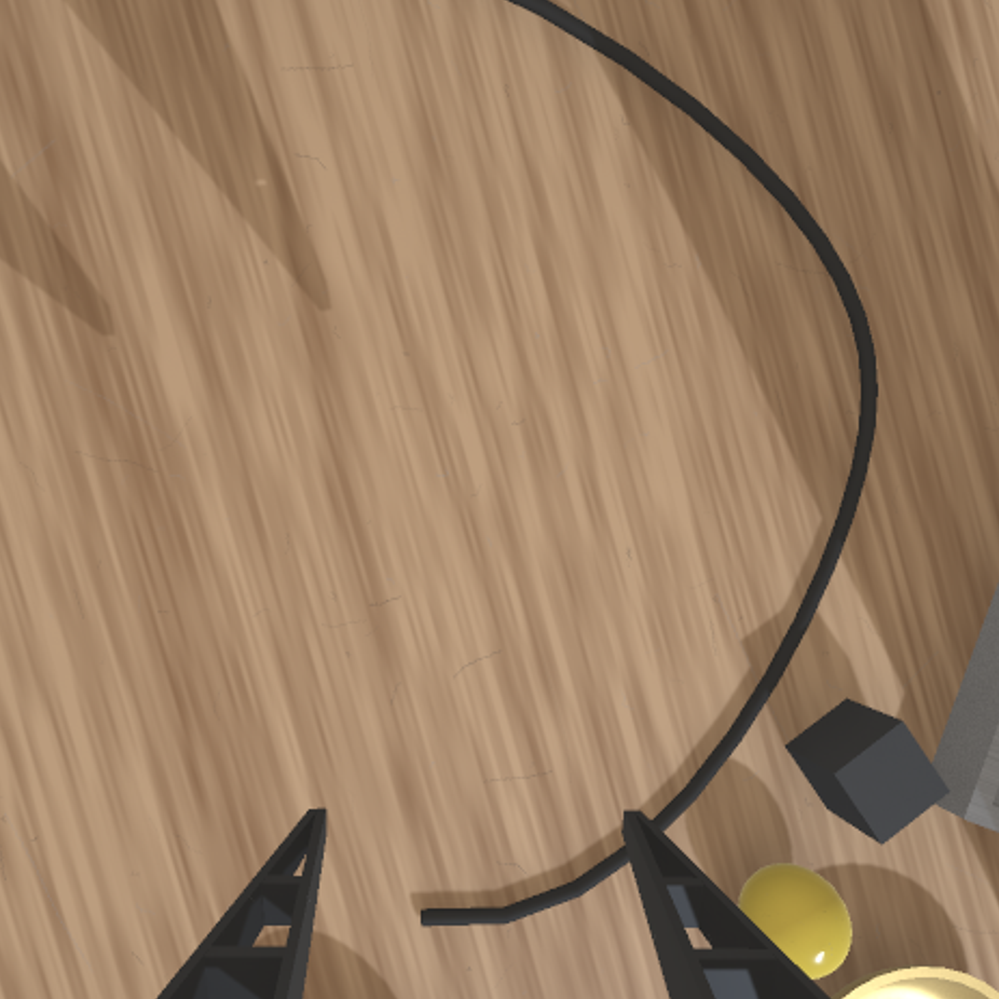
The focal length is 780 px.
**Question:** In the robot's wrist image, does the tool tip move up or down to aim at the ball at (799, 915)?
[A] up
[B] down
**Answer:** [B]

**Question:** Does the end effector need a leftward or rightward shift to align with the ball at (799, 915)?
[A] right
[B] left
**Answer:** [A]

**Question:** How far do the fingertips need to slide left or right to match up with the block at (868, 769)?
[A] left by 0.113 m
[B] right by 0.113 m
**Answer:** [B]

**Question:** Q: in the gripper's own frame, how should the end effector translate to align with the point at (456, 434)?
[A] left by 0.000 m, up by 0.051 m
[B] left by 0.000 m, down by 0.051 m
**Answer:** [A]

